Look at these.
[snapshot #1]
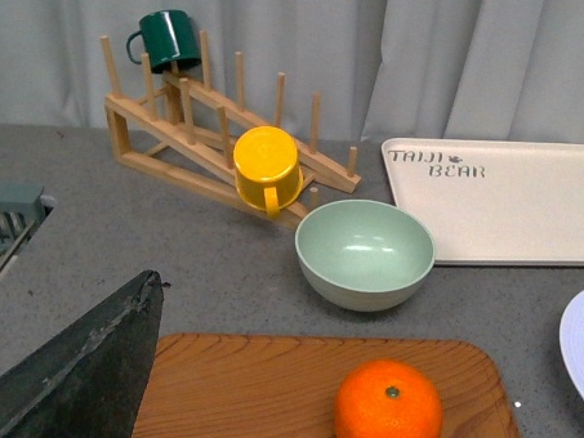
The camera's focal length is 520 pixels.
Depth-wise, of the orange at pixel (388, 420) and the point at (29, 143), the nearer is the orange at pixel (388, 420).
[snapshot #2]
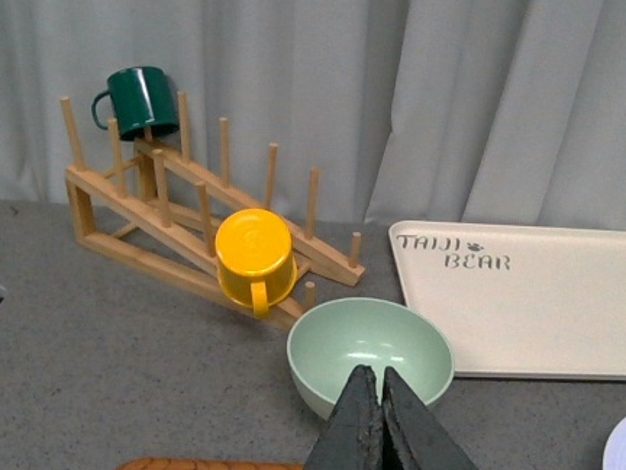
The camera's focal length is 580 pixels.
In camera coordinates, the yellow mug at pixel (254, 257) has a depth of 494 mm.
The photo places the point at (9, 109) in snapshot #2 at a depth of 710 mm.
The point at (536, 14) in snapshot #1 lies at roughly 640 mm from the camera.
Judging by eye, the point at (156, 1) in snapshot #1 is 691 mm from the camera.
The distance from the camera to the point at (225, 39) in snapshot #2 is 664 mm.
